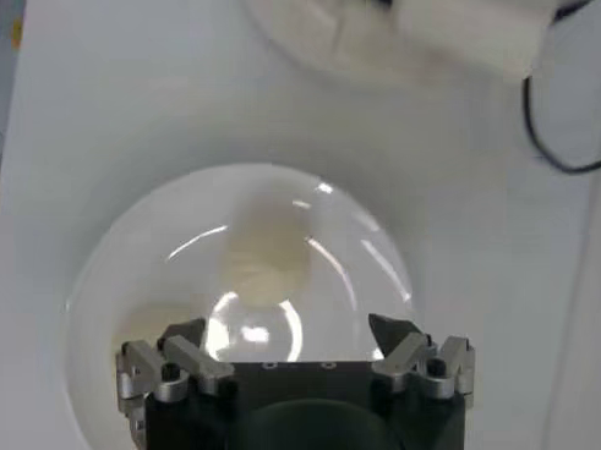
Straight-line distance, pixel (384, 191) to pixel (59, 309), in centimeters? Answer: 31.1cm
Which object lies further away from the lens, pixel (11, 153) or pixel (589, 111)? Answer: Pixel (589, 111)
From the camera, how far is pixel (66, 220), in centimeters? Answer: 32.6cm
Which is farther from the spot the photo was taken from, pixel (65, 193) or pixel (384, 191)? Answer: Pixel (384, 191)
